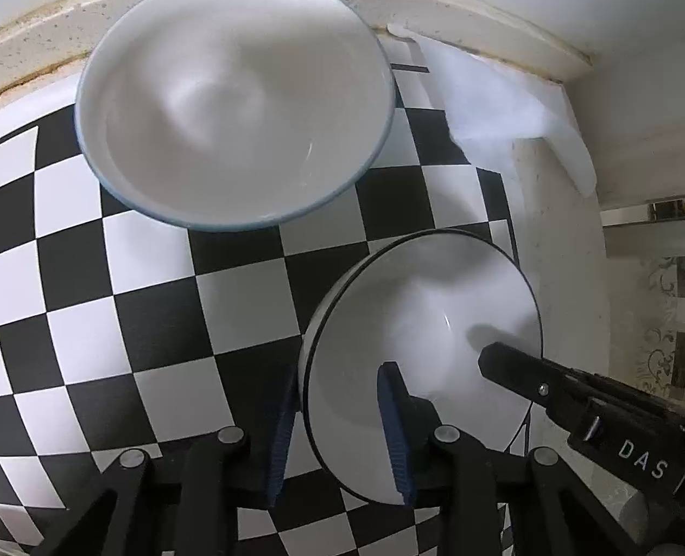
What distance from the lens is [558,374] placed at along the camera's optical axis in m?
0.109

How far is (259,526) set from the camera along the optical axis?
151mm

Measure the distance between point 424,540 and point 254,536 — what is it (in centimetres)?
12.8

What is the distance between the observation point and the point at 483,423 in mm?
142

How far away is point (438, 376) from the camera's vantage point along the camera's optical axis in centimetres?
16.0

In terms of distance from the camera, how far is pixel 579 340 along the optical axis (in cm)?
23.7

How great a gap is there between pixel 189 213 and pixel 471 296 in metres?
0.129

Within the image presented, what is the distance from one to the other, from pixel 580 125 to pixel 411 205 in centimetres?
26.5

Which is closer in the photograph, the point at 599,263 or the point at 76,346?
the point at 76,346

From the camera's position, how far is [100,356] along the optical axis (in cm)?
12.8

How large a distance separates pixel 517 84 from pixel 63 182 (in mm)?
299

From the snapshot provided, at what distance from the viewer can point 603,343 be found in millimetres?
254

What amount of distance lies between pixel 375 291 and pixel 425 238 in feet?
0.110

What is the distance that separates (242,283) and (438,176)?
129 mm

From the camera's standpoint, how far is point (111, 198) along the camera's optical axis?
0.430 ft

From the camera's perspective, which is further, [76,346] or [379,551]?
[379,551]

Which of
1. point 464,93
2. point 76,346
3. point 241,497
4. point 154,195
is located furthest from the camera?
point 464,93

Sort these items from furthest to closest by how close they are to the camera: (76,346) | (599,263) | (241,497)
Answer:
(599,263), (76,346), (241,497)

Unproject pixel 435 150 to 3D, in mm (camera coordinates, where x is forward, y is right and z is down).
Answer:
(188, 57, -79)

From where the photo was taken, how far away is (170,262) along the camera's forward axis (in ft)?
0.464

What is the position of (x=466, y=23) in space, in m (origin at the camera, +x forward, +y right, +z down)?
(0.172, 0.089, -0.181)

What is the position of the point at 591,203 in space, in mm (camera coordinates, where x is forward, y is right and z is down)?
(244, 237, -72)

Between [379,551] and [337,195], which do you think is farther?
[379,551]
